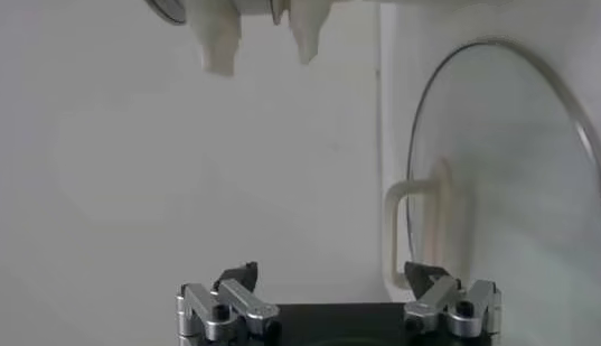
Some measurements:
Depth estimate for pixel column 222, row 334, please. 14.9 cm
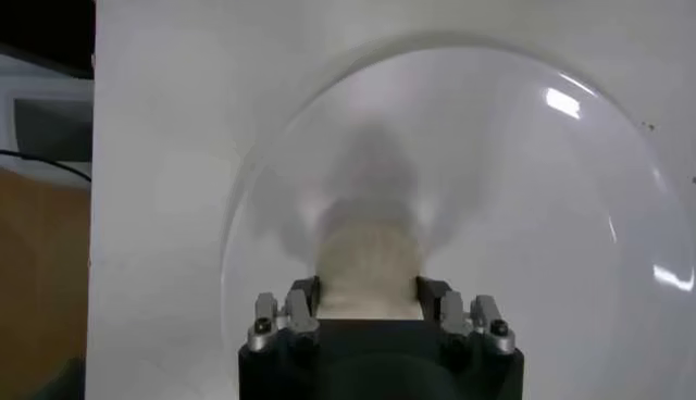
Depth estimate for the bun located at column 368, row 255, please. 23.0 cm
